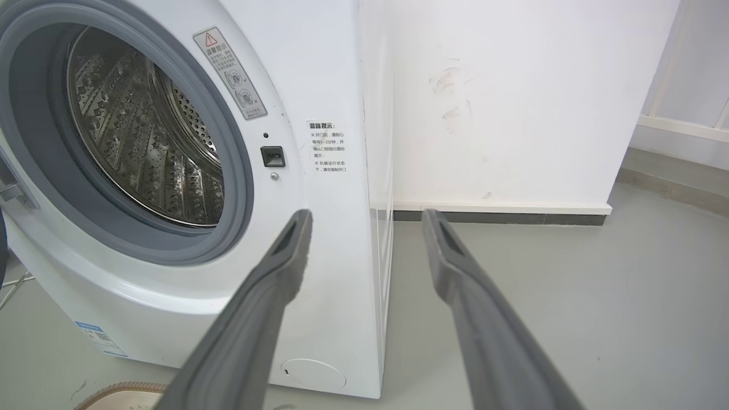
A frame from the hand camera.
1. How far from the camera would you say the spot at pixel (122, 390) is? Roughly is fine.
~16in
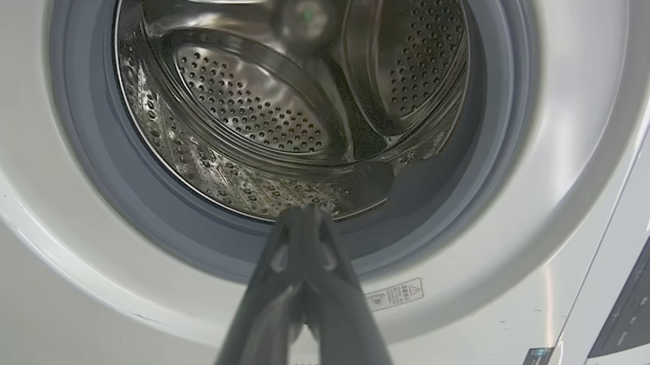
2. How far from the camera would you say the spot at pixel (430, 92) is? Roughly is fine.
~28in
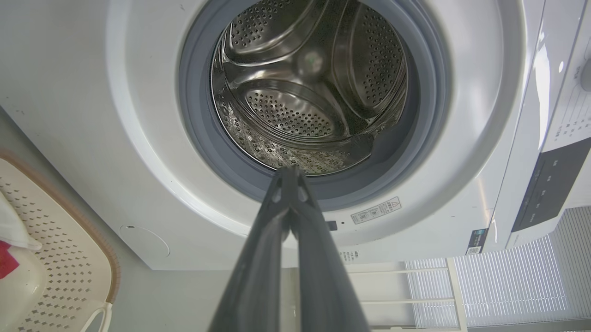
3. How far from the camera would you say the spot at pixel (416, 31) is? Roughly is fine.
~9in
